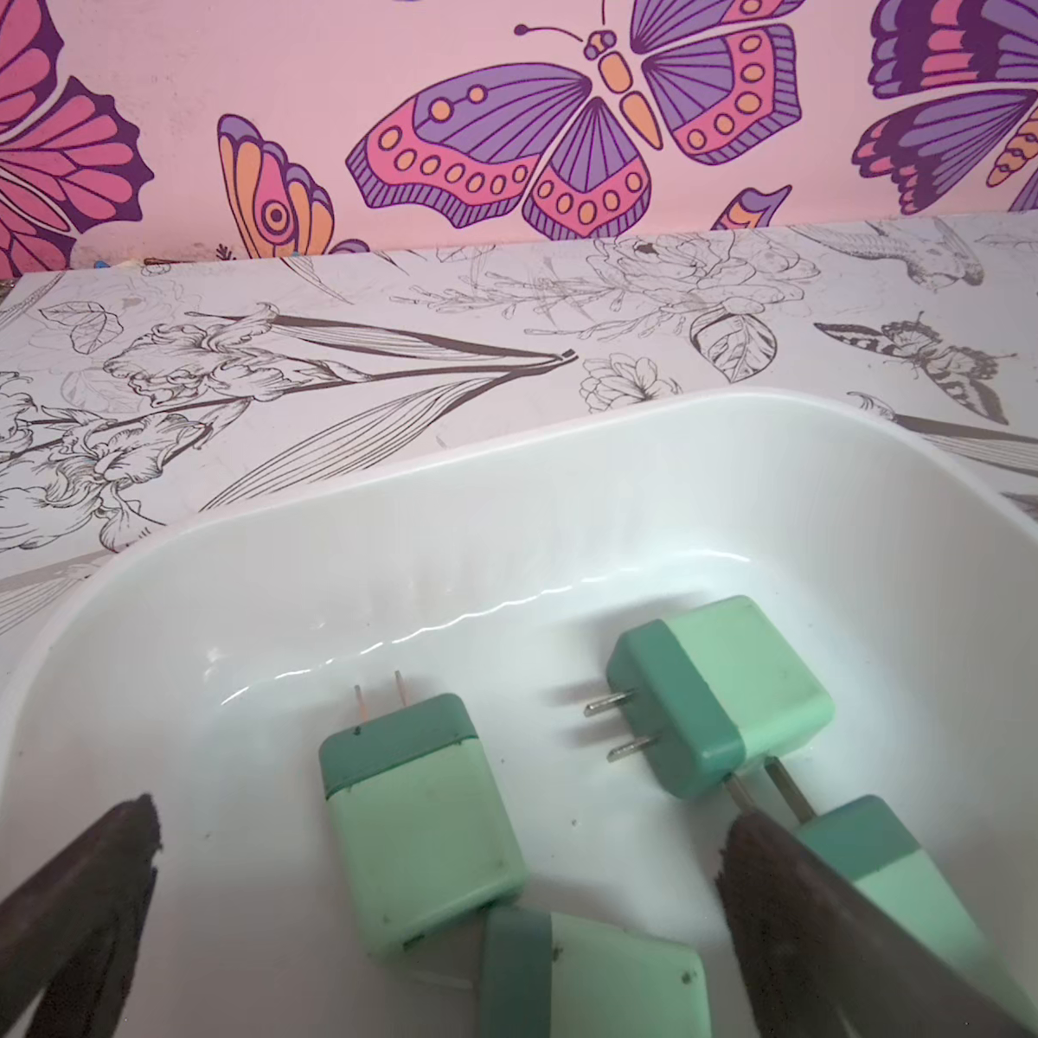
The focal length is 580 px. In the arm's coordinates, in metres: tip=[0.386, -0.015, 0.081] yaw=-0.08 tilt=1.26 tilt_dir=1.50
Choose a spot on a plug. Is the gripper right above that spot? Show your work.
Plug: at (419, 816)
Where the gripper would land: (446, 916)
Offset right in the image ≈ -0.007 m
Offset up in the image ≈ 0.019 m
Image right, in the arm's axes = (cos(yaw), sin(yaw)) = (cos(-0.08), sin(-0.08)) = (0.997, -0.080)
Image up, in the arm's axes = (-sin(yaw), cos(yaw)) = (0.080, 0.997)
Move = offset right × image right + offset up × image up = -0.007 × (0.997, -0.080) + 0.019 × (0.080, 0.997) = (-0.005, 0.020) m
Goal = tip + move = (0.386, -0.015) + (-0.005, 0.020) = (0.381, 0.005) m
Distance to move = √((-0.005)² + 0.020²) = 0.021 m
Lined up (within 0.02 m)? 0.021 ≥ 0.02, so no
